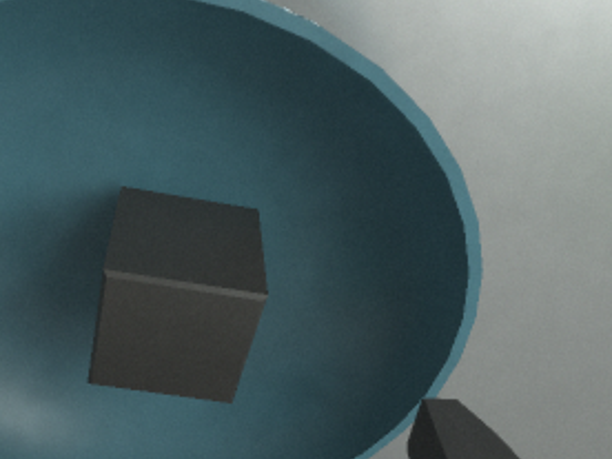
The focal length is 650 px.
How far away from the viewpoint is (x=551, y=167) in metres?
0.19

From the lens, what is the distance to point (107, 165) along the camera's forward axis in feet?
0.56

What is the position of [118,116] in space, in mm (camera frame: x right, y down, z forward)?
(-49, -29, 163)

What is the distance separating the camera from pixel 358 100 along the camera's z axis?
14.7 centimetres

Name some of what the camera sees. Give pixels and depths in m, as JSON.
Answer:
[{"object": "bowl", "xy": [12, 205], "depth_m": 0.173}, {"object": "block", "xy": [178, 296], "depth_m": 0.149}]

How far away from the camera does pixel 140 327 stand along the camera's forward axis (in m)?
0.15

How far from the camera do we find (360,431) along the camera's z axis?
0.19 metres

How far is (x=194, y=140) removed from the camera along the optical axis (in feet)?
0.56

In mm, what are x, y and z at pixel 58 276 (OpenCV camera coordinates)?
(-76, 14, 190)

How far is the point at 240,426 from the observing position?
8.26 inches

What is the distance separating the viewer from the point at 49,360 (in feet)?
0.66
